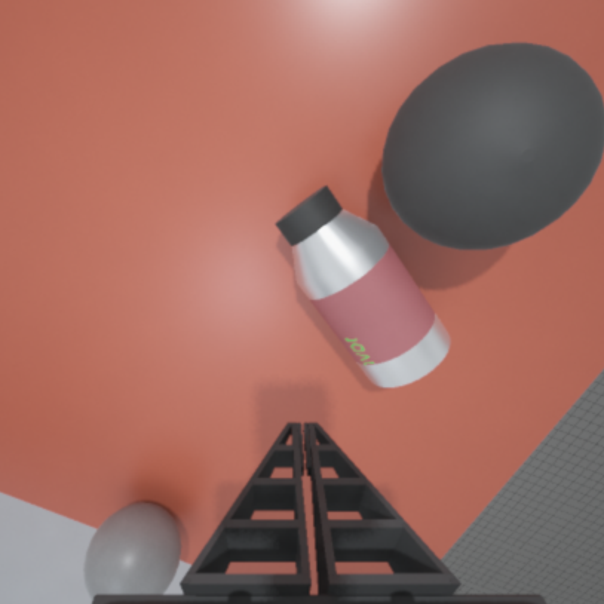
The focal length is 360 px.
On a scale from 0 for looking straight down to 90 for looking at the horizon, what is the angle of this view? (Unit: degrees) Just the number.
22
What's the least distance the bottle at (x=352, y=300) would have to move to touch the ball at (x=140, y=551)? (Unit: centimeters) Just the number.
19.1
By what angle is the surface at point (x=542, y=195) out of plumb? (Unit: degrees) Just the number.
67
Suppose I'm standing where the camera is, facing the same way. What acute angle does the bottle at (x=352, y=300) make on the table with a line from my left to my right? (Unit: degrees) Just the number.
54
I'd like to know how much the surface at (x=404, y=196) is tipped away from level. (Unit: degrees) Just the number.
66
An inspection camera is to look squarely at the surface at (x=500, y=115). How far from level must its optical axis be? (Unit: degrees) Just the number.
67
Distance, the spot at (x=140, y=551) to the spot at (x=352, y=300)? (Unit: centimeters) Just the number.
22.6
